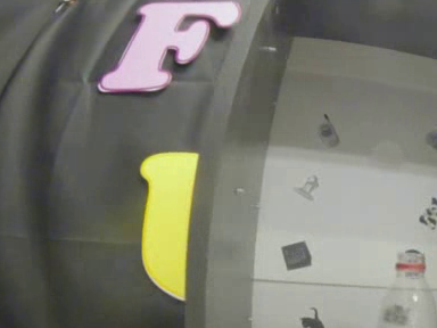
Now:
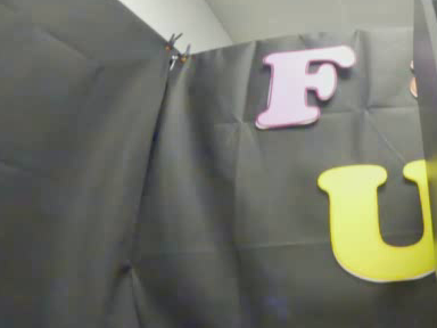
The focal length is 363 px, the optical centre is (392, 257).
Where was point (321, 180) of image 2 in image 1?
[145, 166]
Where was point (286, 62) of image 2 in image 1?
[160, 13]
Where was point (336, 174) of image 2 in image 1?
[162, 161]
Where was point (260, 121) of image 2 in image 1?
[103, 82]
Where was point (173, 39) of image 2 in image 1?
out of view
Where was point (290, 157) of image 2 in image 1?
[120, 132]
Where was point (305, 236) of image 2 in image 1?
[114, 233]
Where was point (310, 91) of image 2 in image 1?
[170, 52]
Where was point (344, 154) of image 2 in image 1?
[179, 136]
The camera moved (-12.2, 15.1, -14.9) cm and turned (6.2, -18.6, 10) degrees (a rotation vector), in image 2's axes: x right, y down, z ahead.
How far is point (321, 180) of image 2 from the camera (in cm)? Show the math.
Same point in image 1: (145, 166)
Lens distortion: too large to triangulate
Depth ≈ 85.1 cm
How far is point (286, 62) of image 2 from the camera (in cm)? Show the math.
Same point in image 1: (160, 13)
Lens distortion: too large to triangulate
Depth ≈ 92.7 cm
